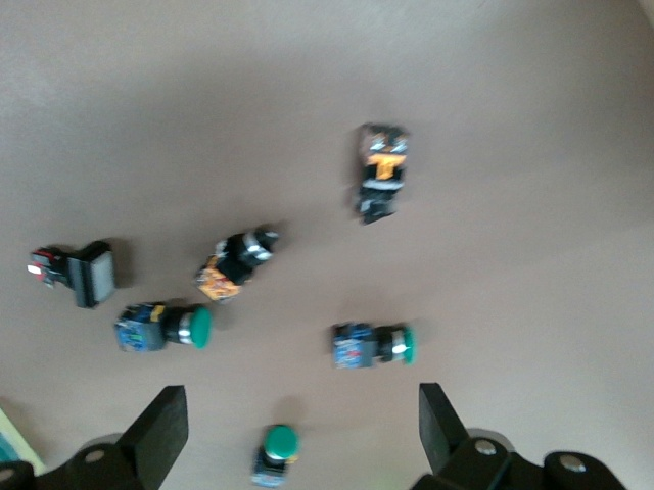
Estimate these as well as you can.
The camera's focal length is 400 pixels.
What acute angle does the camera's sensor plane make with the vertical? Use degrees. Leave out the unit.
63
